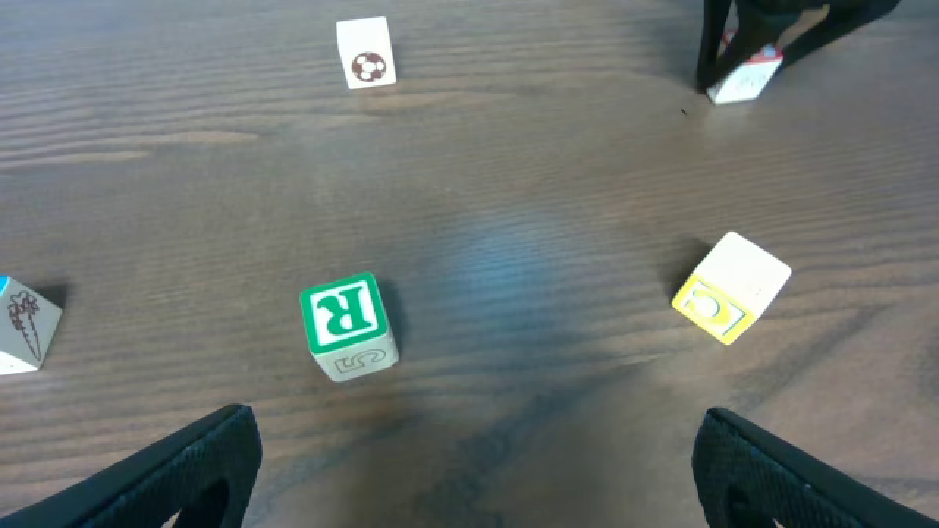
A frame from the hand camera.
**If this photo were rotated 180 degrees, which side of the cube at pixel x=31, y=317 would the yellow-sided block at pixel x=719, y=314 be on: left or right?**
left

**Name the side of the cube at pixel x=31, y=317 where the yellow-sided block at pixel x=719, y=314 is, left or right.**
right

